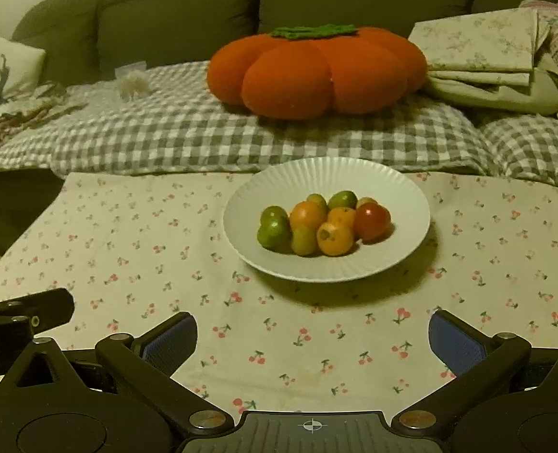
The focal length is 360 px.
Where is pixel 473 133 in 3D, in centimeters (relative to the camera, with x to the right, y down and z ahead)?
(29.7, -14.6, 48.1)

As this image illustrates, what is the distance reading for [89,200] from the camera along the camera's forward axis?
0.507 m

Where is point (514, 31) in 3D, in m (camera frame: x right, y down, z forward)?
(0.425, -0.366, 0.484)

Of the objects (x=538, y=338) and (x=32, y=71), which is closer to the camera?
(x=538, y=338)

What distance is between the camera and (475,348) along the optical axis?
8.8cm

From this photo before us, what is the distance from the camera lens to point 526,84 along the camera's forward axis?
0.451 meters

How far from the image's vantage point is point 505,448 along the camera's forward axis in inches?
1.62

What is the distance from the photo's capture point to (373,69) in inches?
17.13

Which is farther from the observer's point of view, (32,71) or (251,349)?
(32,71)

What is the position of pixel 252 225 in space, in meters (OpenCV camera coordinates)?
(-0.027, -0.001, 0.369)

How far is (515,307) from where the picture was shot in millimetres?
268

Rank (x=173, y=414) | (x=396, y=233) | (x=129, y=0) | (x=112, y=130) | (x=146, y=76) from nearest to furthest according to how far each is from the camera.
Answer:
1. (x=173, y=414)
2. (x=396, y=233)
3. (x=112, y=130)
4. (x=146, y=76)
5. (x=129, y=0)

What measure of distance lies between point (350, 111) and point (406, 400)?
375 mm

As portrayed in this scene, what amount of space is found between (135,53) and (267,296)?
3.252 feet

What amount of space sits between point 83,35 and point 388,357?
1.303 metres

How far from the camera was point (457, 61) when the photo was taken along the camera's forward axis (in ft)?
1.753

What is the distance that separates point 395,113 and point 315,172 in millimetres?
179

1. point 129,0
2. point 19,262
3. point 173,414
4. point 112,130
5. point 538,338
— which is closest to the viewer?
point 173,414

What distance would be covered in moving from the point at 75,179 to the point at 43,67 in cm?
85.0

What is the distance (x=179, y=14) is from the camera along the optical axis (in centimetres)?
89.6

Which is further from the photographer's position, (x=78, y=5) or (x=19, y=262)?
(x=78, y=5)

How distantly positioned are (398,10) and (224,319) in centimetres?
84.0

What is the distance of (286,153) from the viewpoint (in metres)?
0.481
